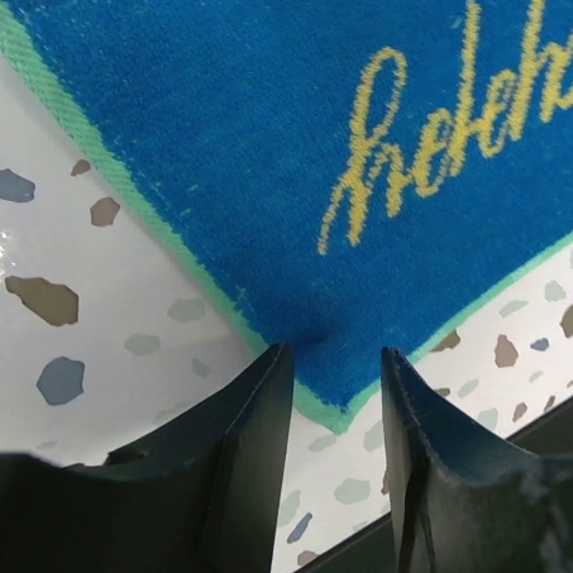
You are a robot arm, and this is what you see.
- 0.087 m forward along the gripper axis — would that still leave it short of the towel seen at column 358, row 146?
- No
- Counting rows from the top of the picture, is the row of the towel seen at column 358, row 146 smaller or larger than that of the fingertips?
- The row number is smaller for the towel seen at column 358, row 146.
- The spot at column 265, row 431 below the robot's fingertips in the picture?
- Yes.
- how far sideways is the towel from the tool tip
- About 0.007 m to the right, I think.
